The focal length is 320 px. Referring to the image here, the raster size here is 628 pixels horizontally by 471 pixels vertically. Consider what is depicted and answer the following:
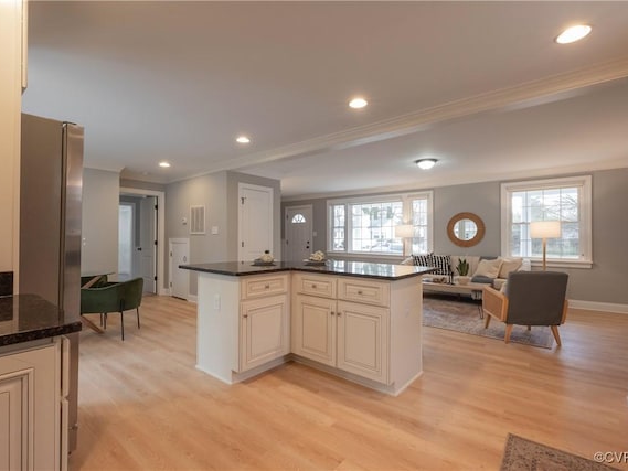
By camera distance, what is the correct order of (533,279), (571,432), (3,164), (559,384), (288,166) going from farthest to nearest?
(288,166), (533,279), (559,384), (571,432), (3,164)

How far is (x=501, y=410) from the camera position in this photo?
221 cm

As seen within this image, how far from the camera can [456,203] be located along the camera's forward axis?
263 inches

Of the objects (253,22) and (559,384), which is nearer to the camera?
(253,22)

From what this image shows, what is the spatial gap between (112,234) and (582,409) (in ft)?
20.4

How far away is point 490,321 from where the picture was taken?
459 centimetres

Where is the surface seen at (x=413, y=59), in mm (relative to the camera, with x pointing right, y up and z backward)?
(668, 1188, -2175)

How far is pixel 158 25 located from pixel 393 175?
5191mm

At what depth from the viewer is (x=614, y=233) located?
16.9ft

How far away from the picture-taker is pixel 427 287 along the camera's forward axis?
6007 mm

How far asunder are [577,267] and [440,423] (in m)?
4.99

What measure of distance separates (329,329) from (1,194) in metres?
2.20

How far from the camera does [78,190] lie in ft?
5.73

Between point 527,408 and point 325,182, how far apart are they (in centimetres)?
561

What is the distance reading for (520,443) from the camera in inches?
73.0

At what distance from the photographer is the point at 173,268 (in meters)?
6.42

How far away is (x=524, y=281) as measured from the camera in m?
3.47

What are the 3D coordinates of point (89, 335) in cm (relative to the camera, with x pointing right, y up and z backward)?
(-271, -122, -386)

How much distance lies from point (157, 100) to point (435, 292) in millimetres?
5865

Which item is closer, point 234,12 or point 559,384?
point 234,12

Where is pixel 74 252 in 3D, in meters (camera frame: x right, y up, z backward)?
(-1.29, -0.09, -1.71)

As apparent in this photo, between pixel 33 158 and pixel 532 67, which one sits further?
pixel 532 67

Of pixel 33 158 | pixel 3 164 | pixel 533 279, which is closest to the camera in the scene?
pixel 3 164
